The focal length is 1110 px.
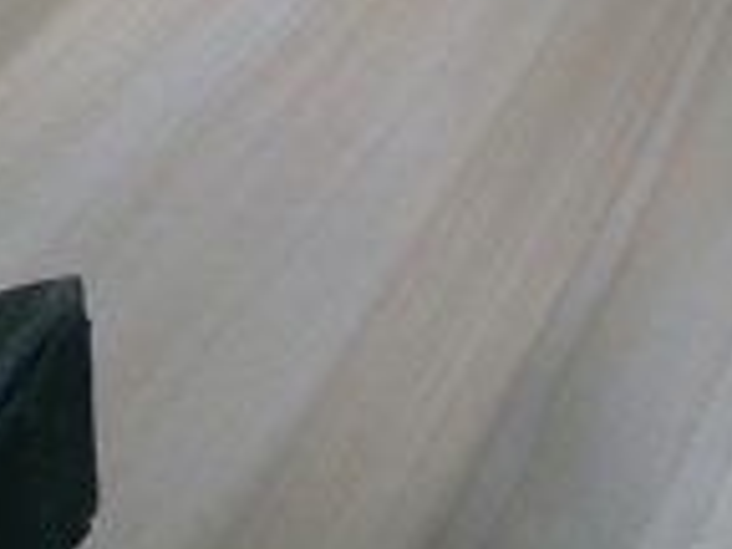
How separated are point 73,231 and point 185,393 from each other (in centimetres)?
2.7

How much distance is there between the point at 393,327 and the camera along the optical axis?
14.9 cm

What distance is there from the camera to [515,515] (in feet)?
0.462

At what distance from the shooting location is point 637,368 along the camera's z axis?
0.499 feet

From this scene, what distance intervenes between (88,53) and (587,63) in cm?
7.6

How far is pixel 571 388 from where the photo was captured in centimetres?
14.9

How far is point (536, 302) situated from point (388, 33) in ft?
0.157

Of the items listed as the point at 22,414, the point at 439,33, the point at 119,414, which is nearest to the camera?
the point at 22,414

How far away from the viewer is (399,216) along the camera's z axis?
15.6cm

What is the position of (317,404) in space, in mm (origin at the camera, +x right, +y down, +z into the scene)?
(-6, 17, 143)

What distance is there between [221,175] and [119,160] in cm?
1.4

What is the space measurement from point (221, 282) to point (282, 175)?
0.019 m

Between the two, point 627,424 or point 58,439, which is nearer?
point 58,439

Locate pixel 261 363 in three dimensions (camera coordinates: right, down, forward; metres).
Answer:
(-0.013, 0.012, 0.144)

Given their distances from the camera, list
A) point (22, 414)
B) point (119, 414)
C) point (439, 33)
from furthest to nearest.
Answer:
point (439, 33) > point (119, 414) > point (22, 414)

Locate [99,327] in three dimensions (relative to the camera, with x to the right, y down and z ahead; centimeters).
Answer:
(-3.4, 0.7, 14.2)

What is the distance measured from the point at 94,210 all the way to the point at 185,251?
0.53 inches

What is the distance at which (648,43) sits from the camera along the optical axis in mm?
176

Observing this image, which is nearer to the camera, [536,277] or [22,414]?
[22,414]

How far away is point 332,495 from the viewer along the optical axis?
138mm

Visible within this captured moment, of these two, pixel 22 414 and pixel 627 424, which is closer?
pixel 22 414

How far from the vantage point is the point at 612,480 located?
0.475ft

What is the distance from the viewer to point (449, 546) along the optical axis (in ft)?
0.452
